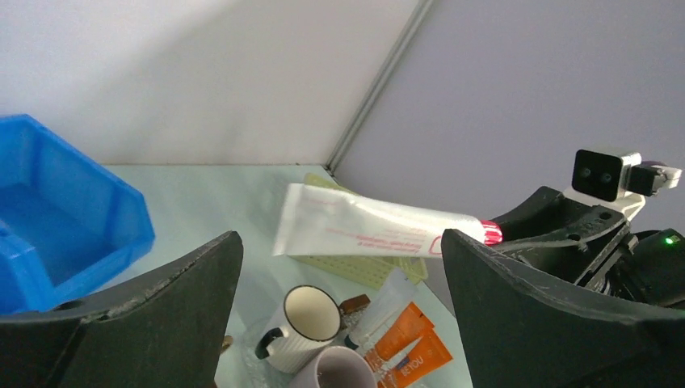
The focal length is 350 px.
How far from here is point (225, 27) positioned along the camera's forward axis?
2.040ft

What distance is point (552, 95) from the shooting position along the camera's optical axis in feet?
2.36

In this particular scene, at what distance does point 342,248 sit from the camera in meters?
0.21

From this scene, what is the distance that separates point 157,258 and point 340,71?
1.951ft

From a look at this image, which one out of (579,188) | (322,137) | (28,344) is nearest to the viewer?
(28,344)

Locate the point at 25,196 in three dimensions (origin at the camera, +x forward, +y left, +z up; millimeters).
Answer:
(508, 472, -3)

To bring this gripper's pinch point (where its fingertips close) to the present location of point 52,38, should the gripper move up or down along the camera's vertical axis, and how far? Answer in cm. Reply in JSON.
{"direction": "up", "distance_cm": 23.9}

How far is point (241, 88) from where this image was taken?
2.392 ft

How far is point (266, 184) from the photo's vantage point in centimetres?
83.6

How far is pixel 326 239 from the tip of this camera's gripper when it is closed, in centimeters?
5.8

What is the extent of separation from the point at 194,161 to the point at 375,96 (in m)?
0.51

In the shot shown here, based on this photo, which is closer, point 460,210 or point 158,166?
point 158,166

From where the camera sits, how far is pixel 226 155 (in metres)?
0.83

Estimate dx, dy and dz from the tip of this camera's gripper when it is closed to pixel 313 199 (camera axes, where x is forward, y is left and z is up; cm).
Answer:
(4.6, 1.6, 1.6)

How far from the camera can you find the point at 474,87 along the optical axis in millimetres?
822

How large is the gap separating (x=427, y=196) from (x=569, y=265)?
651mm

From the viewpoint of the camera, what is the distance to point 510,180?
30.88 inches

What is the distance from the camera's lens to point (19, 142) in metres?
0.49

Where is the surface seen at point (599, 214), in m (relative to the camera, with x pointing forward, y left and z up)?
(0.274, -0.203, -0.016)

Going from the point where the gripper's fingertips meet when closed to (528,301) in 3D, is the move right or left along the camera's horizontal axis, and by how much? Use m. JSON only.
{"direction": "right", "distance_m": 0.044}

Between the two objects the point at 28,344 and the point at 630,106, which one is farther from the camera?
the point at 630,106

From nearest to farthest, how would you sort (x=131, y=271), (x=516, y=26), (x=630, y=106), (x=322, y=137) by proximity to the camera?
(x=131, y=271) → (x=630, y=106) → (x=516, y=26) → (x=322, y=137)

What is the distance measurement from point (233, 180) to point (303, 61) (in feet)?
1.02

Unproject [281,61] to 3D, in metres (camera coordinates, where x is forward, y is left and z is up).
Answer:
(0.743, 0.136, 0.286)

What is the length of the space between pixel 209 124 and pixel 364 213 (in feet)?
2.09

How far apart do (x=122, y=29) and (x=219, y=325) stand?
584 millimetres

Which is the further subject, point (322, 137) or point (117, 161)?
point (322, 137)
